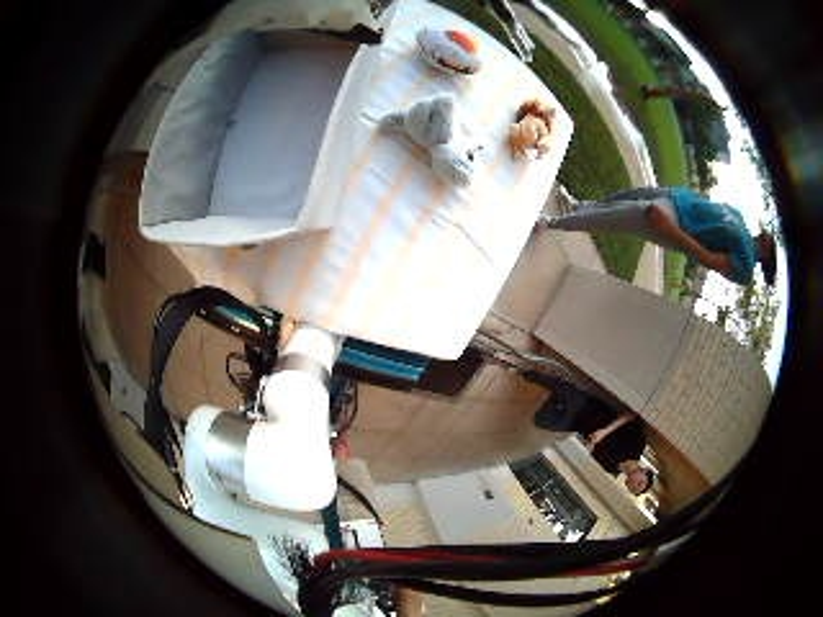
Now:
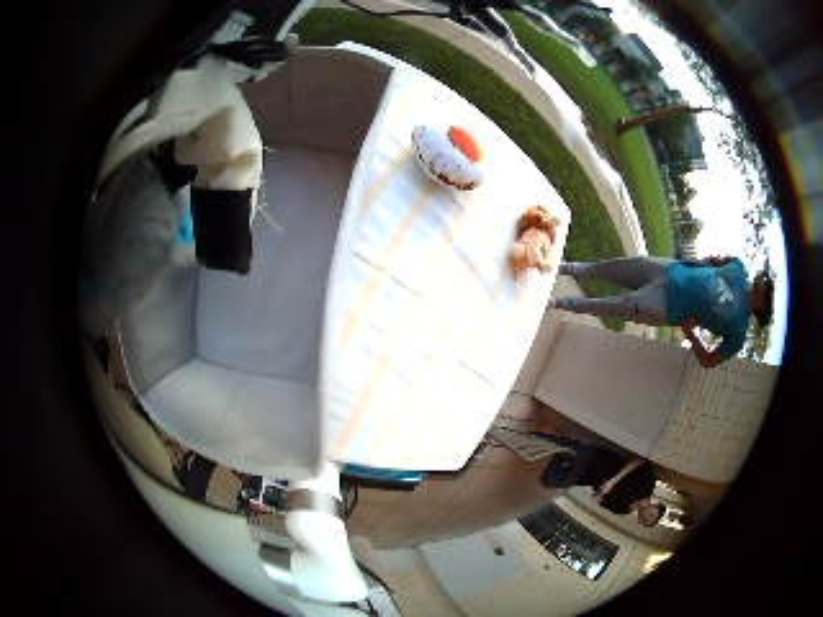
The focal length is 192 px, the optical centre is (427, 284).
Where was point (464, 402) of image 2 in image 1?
[461, 272]
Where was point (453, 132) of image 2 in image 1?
[450, 32]
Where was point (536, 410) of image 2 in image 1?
[535, 348]
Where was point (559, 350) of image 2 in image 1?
[562, 292]
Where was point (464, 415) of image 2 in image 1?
[461, 288]
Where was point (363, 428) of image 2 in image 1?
[361, 284]
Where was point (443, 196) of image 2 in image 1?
[444, 81]
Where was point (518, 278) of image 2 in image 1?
[516, 158]
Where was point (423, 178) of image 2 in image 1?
[425, 66]
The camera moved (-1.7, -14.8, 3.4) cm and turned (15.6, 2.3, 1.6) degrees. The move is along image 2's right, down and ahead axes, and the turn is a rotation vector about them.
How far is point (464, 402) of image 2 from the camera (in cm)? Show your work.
Match in image 1: (461, 272)
Lens distortion: too large to triangulate
Estimated depth: about 32.6 cm
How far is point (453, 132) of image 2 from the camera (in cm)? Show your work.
Match in image 1: (450, 32)
Lens distortion: too large to triangulate
Estimated depth: about 22.6 cm
